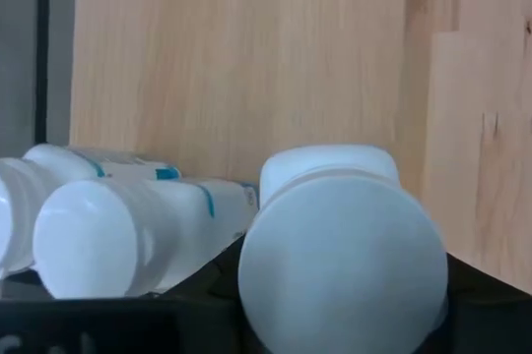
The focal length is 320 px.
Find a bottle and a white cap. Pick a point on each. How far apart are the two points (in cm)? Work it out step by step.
Bottle: at (17, 182), depth ≈ 10.4 cm
White cap: at (343, 262), depth ≈ 6.1 cm
Offset in the image plane ≈ 10.2 cm
Depth offset = 10.4 - 6.1 = 4.3 cm
Straight-line distance = sqrt(offset in the image plane^2 + depth offset^2) = sqrt(10.2^2 + 4.3^2) = 11.1 cm
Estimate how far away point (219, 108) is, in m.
0.17
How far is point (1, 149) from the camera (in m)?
1.49
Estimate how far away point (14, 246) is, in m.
0.10
